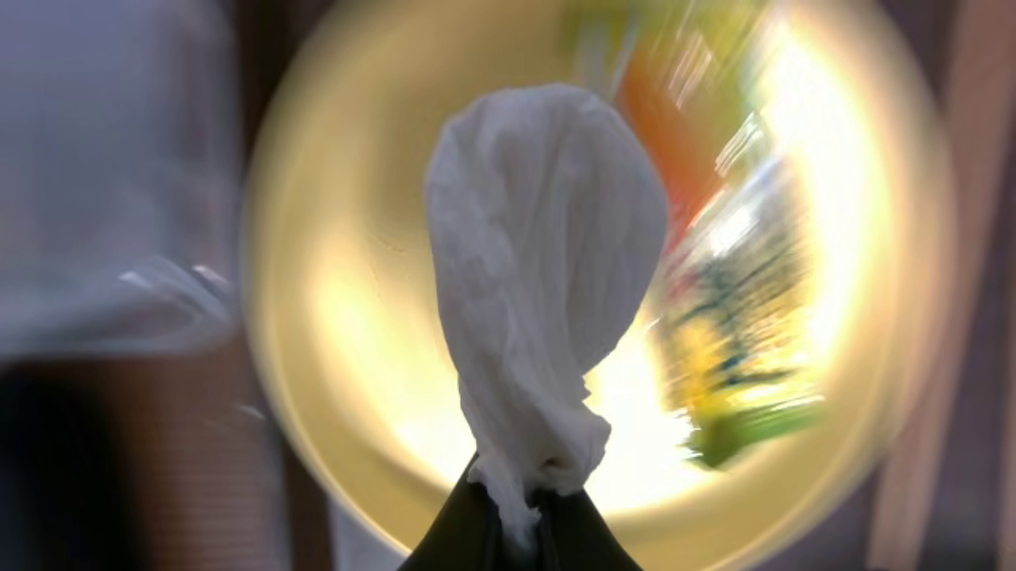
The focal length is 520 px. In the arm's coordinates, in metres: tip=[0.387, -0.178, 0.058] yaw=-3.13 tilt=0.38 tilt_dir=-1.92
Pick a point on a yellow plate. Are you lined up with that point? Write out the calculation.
Yellow plate: pixel (351, 318)
Where the gripper would land: (480, 377)
Error right in the image ≈ -0.037 m
Error up in the image ≈ 0.019 m
Image right, in the arm's axes = (cos(yaw), sin(yaw)) = (cos(-3.13), sin(-3.13)) = (-1.000, -0.012)
Image up, in the arm's axes = (-sin(yaw), cos(yaw)) = (0.012, -1.000)
Move = error right × image right + error up × image up = -0.037 × (-1.000, -0.012) + 0.019 × (0.012, -1.000) = (0.037, -0.019) m
Target = tip + move = (0.387, -0.178) + (0.037, -0.019) = (0.424, -0.197) m
Length of the move = √(0.037² + (-0.019)²) = 0.042 m
Lined up (within 0.02 m)? 0.042 ≥ 0.02, so no
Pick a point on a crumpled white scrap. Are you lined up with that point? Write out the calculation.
Crumpled white scrap: pixel (540, 302)
Where the gripper would land: (480, 377)
Error right in the image ≈ 0.004 m
Error up in the image ≈ 0.032 m
Image right, in the arm's axes = (cos(yaw), sin(yaw)) = (cos(-3.13), sin(-3.13)) = (-1.000, -0.012)
Image up, in the arm's axes = (-sin(yaw), cos(yaw)) = (0.012, -1.000)
Move = error right × image right + error up × image up = 0.004 × (-1.000, -0.012) + 0.032 × (0.012, -1.000) = (-0.004, -0.032) m
Target = tip + move = (0.387, -0.178) + (-0.004, -0.032) = (0.383, -0.210) m
Length of the move = √((-0.004)² + (-0.032)²) = 0.032 m
Lined up (within 0.02 m)? 0.032 ≥ 0.02, so no
